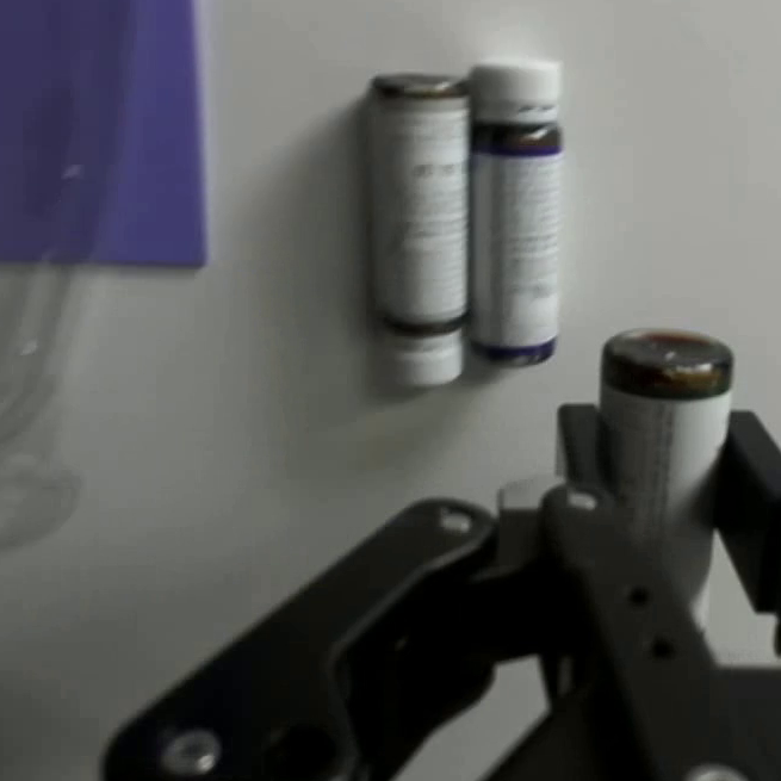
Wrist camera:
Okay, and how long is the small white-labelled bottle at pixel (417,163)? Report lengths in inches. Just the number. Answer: 3.1
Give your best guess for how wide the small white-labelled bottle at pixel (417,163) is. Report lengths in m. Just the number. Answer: 0.024
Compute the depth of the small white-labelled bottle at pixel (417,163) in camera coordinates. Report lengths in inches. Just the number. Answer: 8.2
